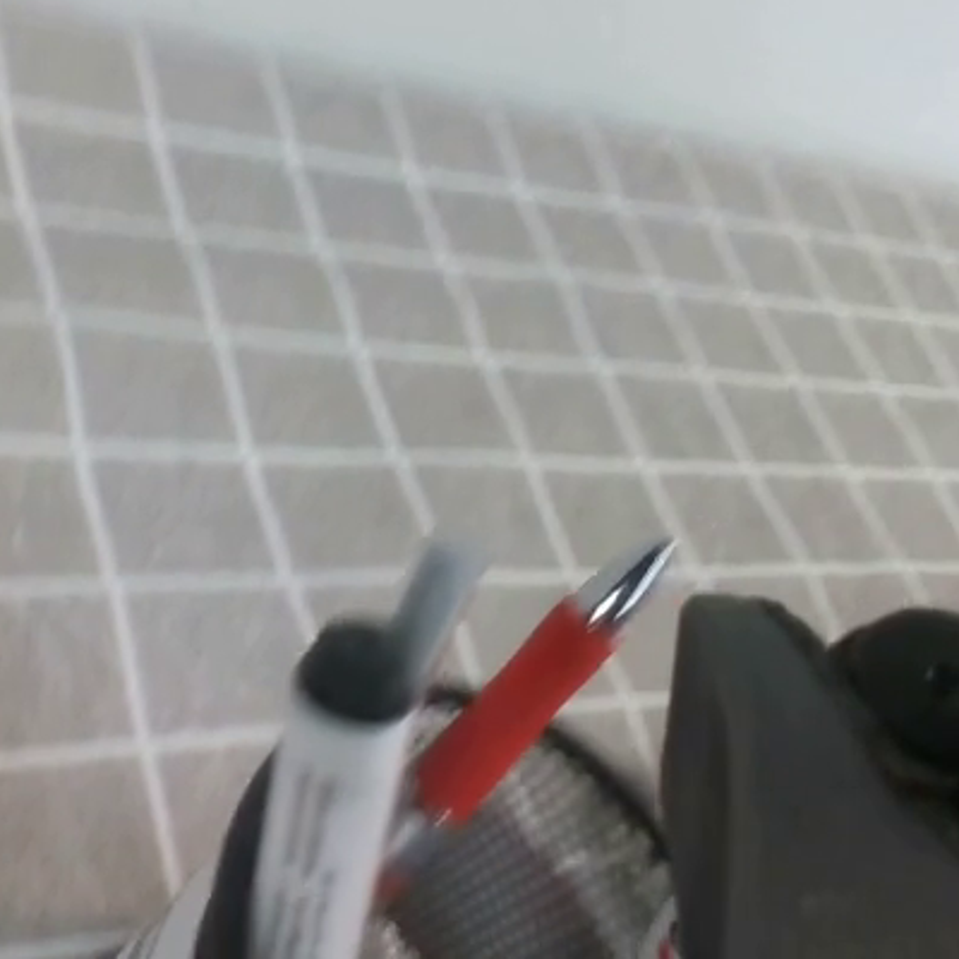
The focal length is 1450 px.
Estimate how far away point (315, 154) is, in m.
0.47
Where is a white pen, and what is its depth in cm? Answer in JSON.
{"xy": [324, 818], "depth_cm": 18.6}
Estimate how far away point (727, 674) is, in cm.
9.8
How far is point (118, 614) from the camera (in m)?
0.34
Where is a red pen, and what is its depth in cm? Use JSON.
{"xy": [533, 679], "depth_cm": 23.0}
